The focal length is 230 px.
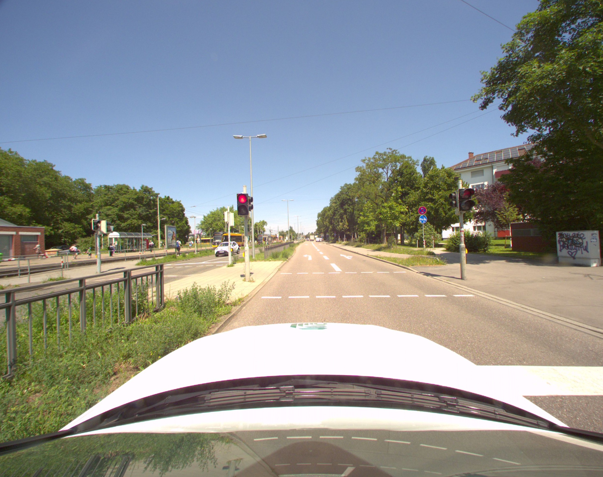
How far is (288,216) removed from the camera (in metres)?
42.0

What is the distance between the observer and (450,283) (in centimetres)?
731

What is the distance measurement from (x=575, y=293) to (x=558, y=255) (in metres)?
6.47

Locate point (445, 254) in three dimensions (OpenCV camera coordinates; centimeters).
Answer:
(968, 119, 1566)

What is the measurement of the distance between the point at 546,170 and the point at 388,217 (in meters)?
10.7

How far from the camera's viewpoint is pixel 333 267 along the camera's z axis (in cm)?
1162

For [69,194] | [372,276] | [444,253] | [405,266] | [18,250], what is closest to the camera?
[372,276]

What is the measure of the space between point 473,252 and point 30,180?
73.9m

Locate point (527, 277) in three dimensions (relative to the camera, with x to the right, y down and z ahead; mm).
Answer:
(7099, 1269, 7206)

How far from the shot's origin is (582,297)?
5.11 metres

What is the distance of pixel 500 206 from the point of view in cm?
2584

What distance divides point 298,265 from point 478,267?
8411 millimetres

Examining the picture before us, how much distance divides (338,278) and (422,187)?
1157 inches

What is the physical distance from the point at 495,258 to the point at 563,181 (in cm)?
455

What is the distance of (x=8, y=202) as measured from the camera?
1703 inches

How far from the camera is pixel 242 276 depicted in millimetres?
8777

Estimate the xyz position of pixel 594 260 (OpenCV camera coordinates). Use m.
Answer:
(11.29, 0.92, 8.81)

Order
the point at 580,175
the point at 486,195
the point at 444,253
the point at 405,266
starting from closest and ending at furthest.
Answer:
the point at 405,266 → the point at 580,175 → the point at 444,253 → the point at 486,195

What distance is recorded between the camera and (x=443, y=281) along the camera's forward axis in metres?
7.63

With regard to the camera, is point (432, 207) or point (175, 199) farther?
point (175, 199)

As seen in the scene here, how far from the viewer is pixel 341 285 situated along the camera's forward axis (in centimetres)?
709

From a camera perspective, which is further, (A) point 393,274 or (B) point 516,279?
(A) point 393,274

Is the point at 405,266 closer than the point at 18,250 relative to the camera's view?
Yes
